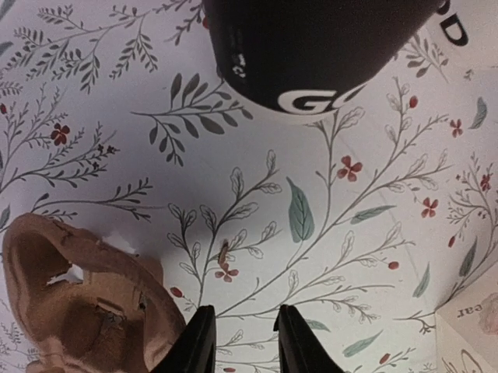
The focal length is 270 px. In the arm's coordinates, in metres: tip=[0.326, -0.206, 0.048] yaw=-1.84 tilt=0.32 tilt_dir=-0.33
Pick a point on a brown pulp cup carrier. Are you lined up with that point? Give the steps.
Brown pulp cup carrier: at (117, 322)
Where the gripper would land: (246, 266)
Error right in the image ≈ -0.083 m
Error up in the image ≈ -0.042 m
Image right, in the arm's axes = (cos(yaw), sin(yaw)) = (cos(-1.84), sin(-1.84)) = (-0.266, -0.964)
Image up, in the arm's axes = (-sin(yaw), cos(yaw)) = (0.964, -0.266)
Move = error right × image right + error up × image up = -0.083 × (-0.266, -0.964) + (-0.042) × (0.964, -0.266) = (-0.018, 0.091) m
Target = tip + move = (0.326, -0.206) + (-0.018, 0.091) = (0.308, -0.115) m
Distance to move = √((-0.018)² + 0.091²) = 0.093 m
Lined up (within 0.02 m)? 0.093 ≥ 0.02, so no
